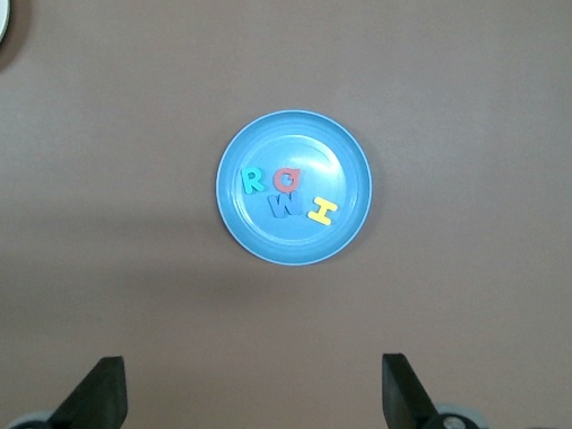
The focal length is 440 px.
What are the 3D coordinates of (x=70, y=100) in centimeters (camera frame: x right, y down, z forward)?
(-29.1, -15.4, 57.9)

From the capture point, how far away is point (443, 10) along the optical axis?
0.547 metres

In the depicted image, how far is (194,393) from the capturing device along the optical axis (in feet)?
2.000

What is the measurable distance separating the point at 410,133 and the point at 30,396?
0.643 metres

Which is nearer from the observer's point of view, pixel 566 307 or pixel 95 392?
pixel 95 392

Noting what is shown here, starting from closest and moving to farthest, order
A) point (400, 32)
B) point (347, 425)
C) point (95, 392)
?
point (95, 392) → point (400, 32) → point (347, 425)

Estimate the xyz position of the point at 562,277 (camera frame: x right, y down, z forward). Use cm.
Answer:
(36.2, 8.3, 57.1)

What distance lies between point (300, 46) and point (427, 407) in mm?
519

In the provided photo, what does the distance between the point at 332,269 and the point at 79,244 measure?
348mm

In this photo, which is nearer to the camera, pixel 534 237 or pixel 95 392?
pixel 95 392

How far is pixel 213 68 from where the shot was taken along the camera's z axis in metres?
0.567

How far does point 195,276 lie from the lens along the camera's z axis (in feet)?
1.947

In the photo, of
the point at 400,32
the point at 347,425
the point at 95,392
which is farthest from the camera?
the point at 347,425

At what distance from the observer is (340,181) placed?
1.854 feet

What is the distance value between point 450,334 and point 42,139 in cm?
61.2

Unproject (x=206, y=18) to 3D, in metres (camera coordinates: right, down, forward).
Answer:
(-0.104, -0.257, 0.561)

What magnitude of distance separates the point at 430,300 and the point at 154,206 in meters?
0.390

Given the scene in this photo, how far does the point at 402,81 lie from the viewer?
0.558 metres

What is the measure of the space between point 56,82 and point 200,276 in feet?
1.069

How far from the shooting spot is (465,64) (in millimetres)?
552

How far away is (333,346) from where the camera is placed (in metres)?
0.594

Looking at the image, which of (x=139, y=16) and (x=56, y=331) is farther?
(x=56, y=331)

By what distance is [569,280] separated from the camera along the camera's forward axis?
57.1cm
